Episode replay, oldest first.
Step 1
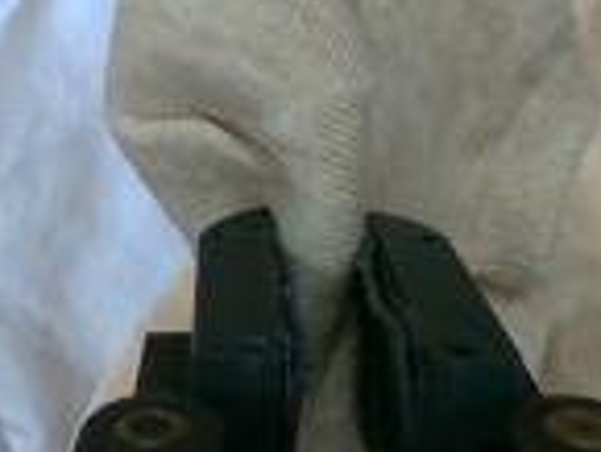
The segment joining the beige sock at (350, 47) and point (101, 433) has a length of 0.055 m.
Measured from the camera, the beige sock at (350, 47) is 0.105 m away.
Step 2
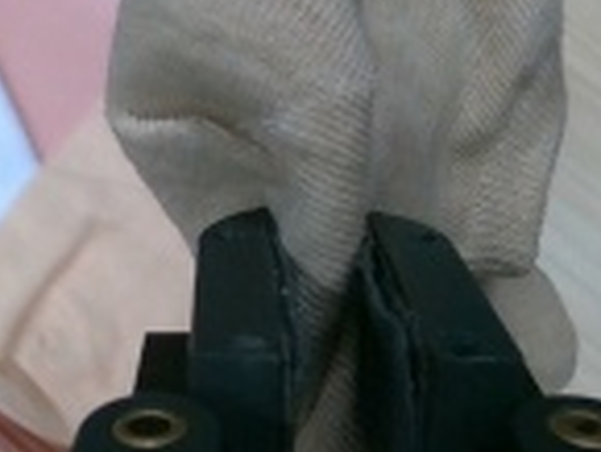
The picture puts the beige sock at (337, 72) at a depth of 0.102 m.
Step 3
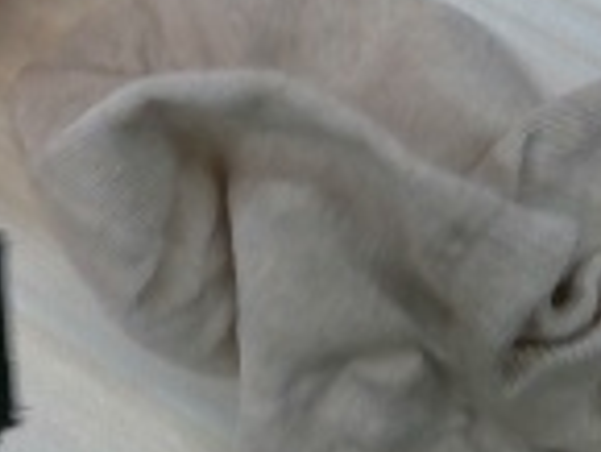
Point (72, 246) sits 0.181 m from the camera.
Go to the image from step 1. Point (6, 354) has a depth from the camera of 0.165 m.
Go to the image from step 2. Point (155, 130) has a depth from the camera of 0.130 m.
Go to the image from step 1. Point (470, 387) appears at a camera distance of 0.077 m.
